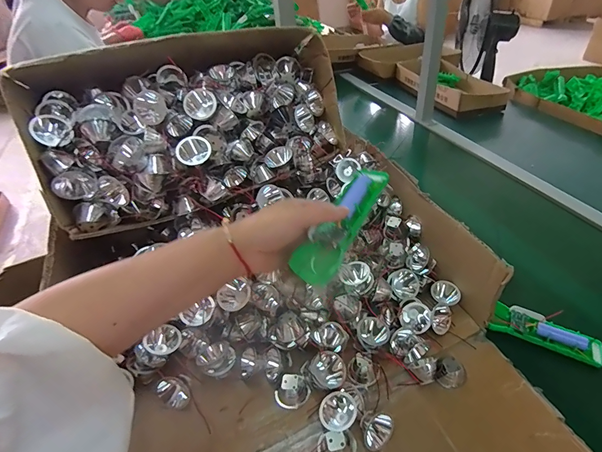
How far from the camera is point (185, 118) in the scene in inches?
20.32

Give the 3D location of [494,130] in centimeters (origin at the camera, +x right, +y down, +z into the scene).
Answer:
(54.7, -27.1, 96.2)

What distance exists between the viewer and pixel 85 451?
270mm

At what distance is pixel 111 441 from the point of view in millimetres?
282

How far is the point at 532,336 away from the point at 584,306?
234 mm

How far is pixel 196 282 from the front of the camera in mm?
327

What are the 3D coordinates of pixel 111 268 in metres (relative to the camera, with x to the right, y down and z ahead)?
(-0.159, 0.036, 0.324)

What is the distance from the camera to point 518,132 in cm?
96.5

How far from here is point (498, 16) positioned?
3.837 ft

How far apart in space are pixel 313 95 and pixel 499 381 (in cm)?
49.0

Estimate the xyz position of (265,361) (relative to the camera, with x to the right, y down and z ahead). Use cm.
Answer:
(-4.4, 17.4, 47.0)

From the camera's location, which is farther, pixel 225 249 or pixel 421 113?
pixel 421 113

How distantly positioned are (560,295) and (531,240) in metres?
0.14

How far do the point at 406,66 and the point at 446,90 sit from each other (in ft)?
0.78

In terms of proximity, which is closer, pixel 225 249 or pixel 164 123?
pixel 225 249

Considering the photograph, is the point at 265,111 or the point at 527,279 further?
the point at 527,279

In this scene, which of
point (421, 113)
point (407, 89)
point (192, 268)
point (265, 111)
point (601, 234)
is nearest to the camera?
point (192, 268)

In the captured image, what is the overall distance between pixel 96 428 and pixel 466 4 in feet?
5.02

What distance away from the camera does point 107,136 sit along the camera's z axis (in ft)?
1.55

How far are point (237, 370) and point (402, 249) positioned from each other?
0.963ft

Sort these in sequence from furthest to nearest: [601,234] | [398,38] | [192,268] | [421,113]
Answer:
[398,38] > [421,113] > [601,234] > [192,268]

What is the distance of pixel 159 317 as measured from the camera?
1.095 feet

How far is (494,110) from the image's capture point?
3.142ft
